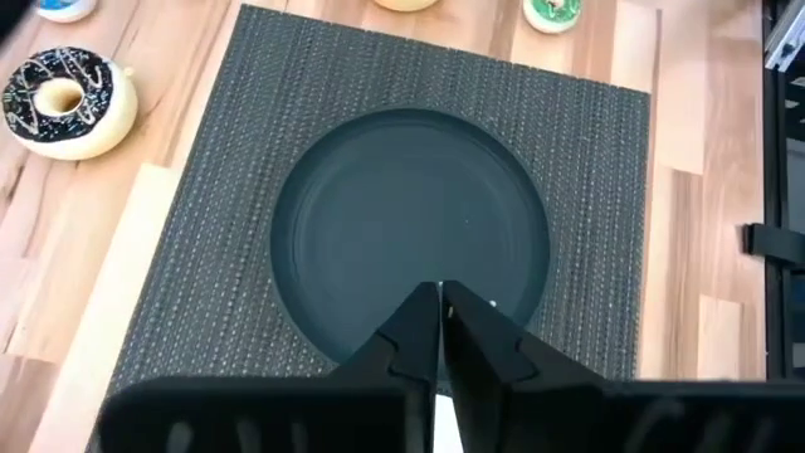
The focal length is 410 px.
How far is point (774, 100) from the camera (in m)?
0.361
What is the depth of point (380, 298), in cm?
28.6
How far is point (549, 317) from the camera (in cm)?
30.1
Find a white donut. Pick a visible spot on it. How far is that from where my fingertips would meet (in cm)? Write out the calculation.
Where the fingertips would meet: pixel (443, 302), depth ≈ 11.0 cm
White donut: pixel (68, 93), depth ≈ 28.9 cm
Forward = object depth - fingertip depth = 28.9 - 11.0 = 17.9 cm
Right of the fingertips ≈ -25.1 cm
Down from the fingertips ≈ -11.7 cm
Straight-line distance = sqrt(forward^2 + right^2 + down^2) = sqrt(17.9^2 + (-25.1)^2 + (-11.7)^2) = 33.0 cm
